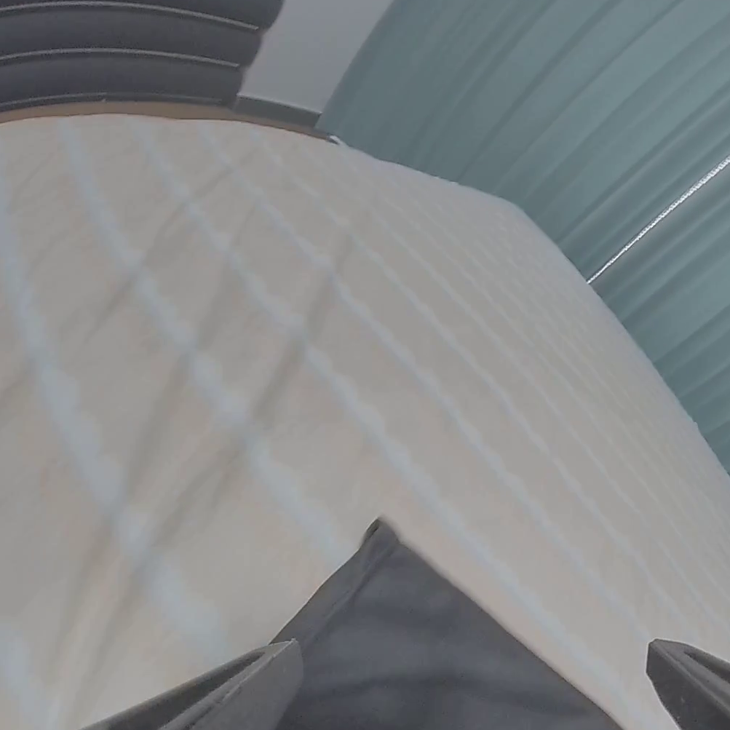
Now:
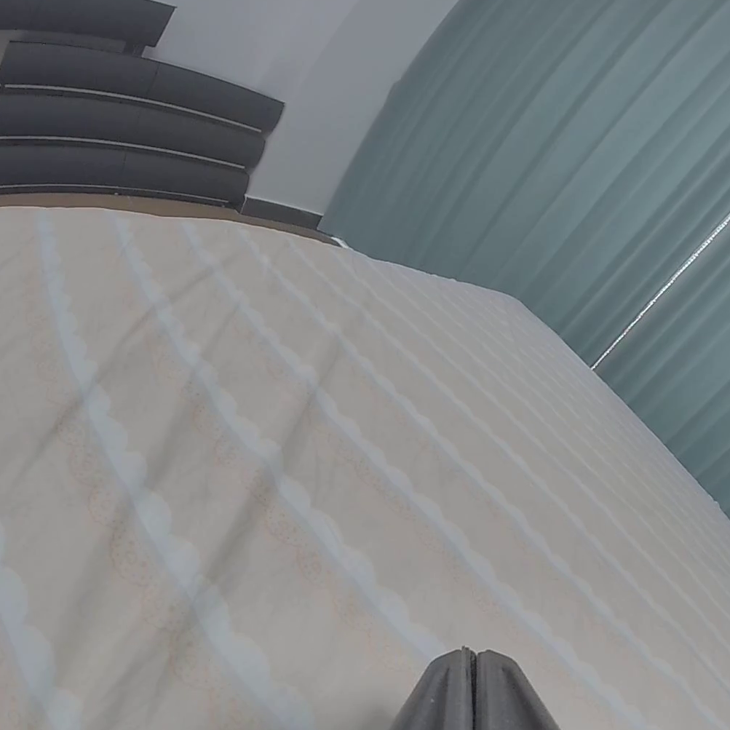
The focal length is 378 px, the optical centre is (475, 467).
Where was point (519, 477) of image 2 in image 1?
[508, 366]
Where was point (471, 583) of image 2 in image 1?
[462, 442]
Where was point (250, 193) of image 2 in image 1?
[244, 91]
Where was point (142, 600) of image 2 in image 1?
[200, 432]
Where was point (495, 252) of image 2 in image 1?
[499, 158]
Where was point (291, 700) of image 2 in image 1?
[320, 511]
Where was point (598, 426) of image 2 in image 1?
[587, 335]
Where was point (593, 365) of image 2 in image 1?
[590, 279]
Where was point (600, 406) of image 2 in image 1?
[591, 317]
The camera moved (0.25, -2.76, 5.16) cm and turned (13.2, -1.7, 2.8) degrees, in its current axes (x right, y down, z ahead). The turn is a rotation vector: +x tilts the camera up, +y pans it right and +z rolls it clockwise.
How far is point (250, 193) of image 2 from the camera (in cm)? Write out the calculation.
Match in image 1: (244, 91)
Lens distortion: too large to triangulate
Depth by eye ≈ 140.6 cm
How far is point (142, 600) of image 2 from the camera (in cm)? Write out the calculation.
Match in image 1: (200, 432)
Lens distortion: too large to triangulate
Depth by eye ≈ 12.2 cm
